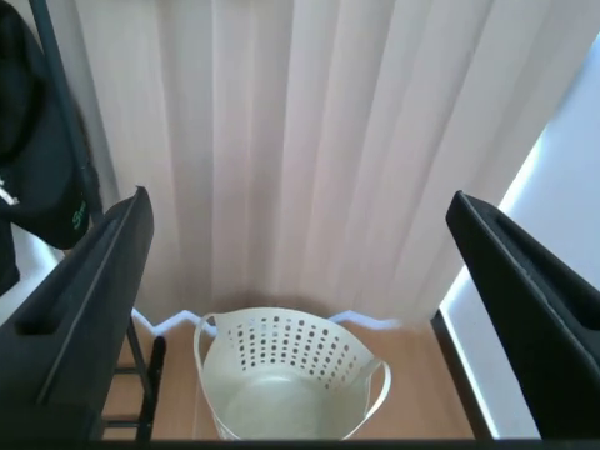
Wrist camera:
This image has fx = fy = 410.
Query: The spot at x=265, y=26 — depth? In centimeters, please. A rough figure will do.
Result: 77 centimeters.
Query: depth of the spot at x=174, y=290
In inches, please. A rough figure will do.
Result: 50 inches.
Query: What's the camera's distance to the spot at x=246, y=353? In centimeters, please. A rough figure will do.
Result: 119 centimeters.
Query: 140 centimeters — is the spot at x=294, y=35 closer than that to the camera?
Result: Yes.
